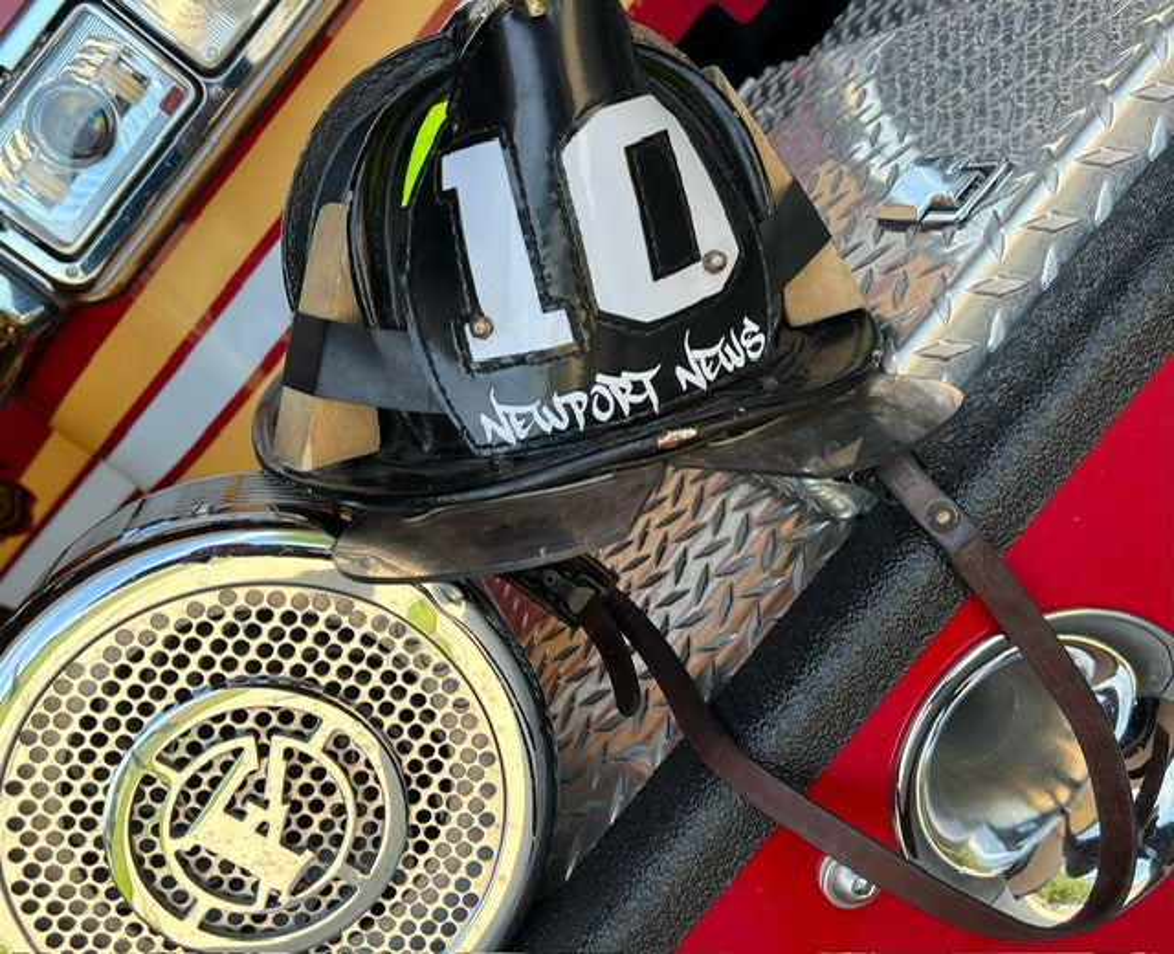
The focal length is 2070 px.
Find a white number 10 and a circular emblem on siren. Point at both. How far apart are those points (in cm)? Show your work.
White number 10: at (595, 232), depth ≈ 86.2 cm
Circular emblem on siren: at (255, 819), depth ≈ 88.8 cm
Gap in the image plane ≈ 28.9 cm
Depth gap = 88.8 − 86.2 = 2.6 cm
Total distance = √(gap in the image plane² + depth gap²) = √(28.9² + 2.6²) = 29.0 cm
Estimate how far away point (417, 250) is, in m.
0.874
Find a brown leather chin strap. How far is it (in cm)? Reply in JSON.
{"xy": [853, 841], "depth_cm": 93.5}
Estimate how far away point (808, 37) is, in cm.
132.4
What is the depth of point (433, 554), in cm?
86.0
